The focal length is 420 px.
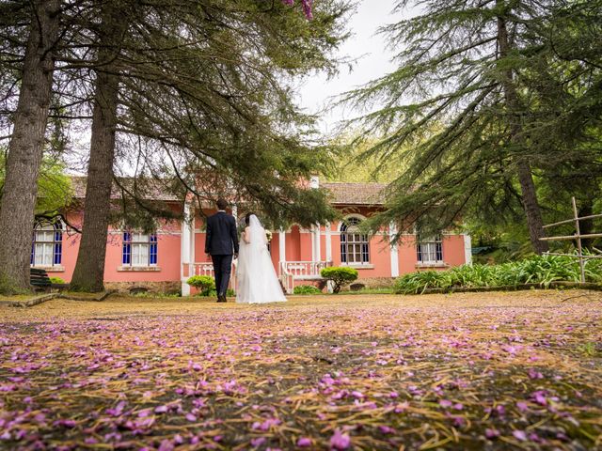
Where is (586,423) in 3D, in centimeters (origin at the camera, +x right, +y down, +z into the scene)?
(75, 52, 109)

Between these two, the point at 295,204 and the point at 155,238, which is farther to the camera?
the point at 155,238

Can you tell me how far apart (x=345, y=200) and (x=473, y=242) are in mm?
10501

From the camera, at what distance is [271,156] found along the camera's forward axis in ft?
23.7

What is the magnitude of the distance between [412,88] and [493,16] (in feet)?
8.79

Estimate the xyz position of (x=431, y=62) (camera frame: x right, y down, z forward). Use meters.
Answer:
(3.73, -4.67, 11.94)

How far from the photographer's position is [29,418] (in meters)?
1.22

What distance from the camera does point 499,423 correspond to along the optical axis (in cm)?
112

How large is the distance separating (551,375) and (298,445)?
1066 millimetres

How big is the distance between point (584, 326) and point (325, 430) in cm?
259

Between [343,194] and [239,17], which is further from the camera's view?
[343,194]

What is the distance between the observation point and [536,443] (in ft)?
3.28

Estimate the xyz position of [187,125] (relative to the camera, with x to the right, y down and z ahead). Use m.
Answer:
(-2.20, -1.95, 8.10)

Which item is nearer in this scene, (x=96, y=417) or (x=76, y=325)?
(x=96, y=417)

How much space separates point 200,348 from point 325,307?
12.5ft

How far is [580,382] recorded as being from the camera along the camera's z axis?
56.5 inches

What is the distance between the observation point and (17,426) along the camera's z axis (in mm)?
1147

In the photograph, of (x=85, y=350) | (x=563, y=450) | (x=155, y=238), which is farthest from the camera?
(x=155, y=238)

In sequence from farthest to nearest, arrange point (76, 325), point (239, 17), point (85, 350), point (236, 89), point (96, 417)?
point (236, 89) > point (239, 17) > point (76, 325) > point (85, 350) > point (96, 417)

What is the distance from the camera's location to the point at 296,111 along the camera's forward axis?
8008 millimetres

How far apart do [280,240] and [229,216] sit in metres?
11.3

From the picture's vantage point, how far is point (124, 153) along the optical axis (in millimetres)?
10430

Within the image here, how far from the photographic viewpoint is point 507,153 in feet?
35.8
